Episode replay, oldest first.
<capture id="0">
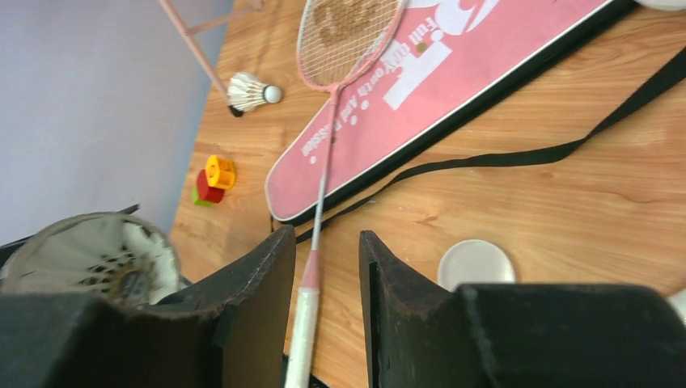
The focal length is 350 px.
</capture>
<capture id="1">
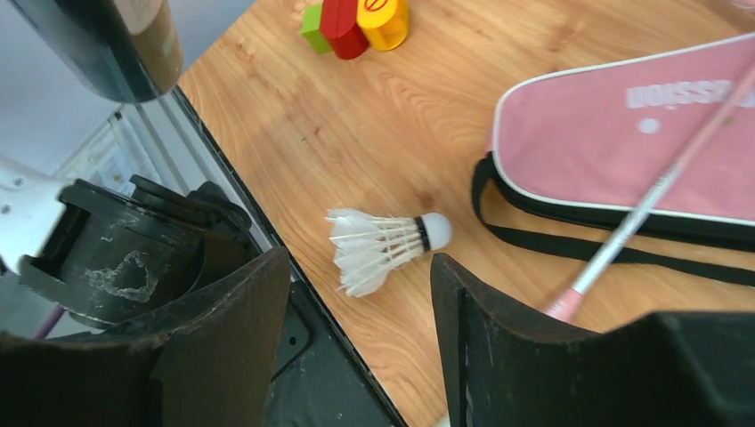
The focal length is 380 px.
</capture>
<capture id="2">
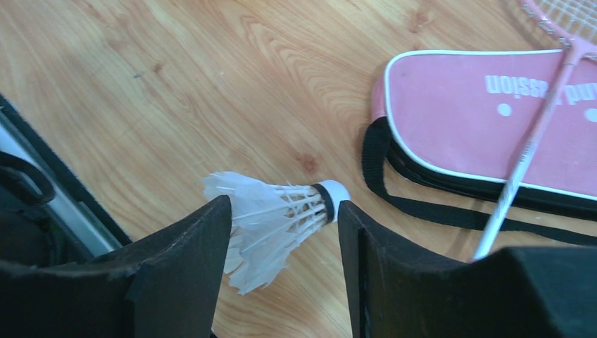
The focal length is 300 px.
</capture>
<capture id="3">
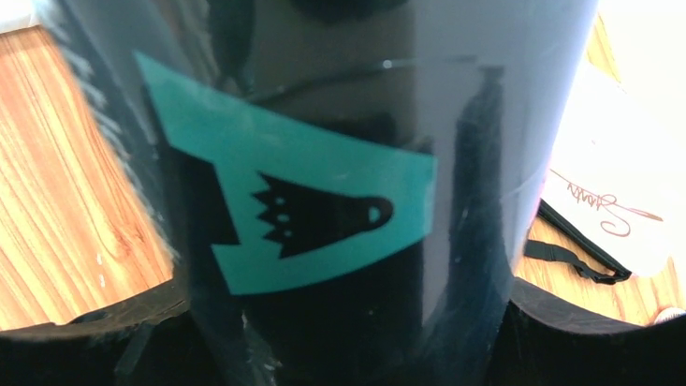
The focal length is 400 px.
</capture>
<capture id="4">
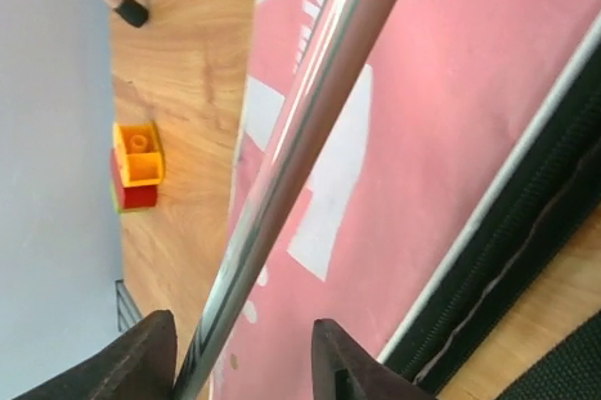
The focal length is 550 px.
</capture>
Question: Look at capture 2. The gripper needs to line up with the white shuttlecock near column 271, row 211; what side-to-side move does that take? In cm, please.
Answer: 0.6 centimeters left.

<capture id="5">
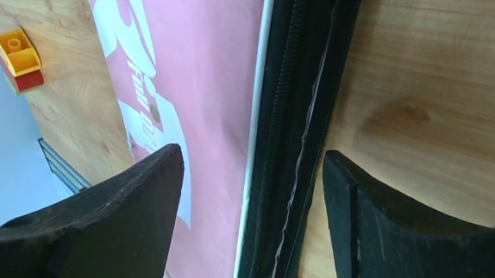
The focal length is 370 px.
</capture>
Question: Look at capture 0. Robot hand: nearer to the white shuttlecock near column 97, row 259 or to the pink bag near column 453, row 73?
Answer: The white shuttlecock.

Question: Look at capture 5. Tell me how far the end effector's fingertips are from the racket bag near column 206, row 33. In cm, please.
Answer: 5.0 centimeters.

